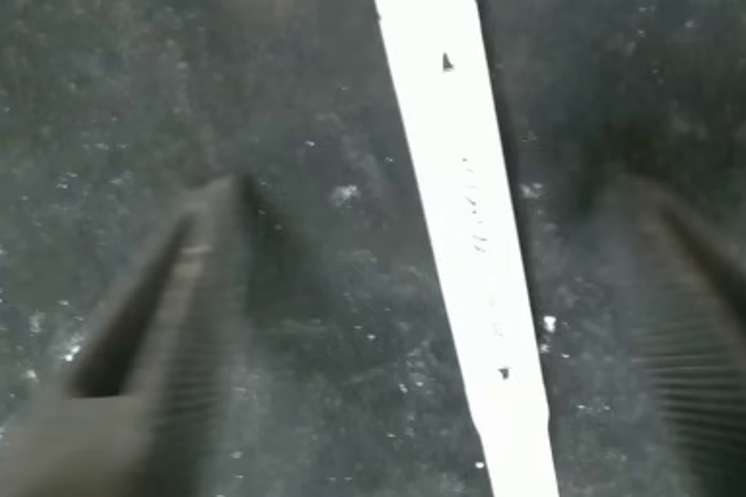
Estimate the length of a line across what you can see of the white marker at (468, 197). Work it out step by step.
Real size ≈ 1.7 cm
Opposite edges: (424, 206), (508, 190)
Size in the image = sqrt((508 - 424)^2 + (206 - 190)^2) = 86 px
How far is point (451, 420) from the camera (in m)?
0.144
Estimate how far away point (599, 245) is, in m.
0.132
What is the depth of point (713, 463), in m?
0.083
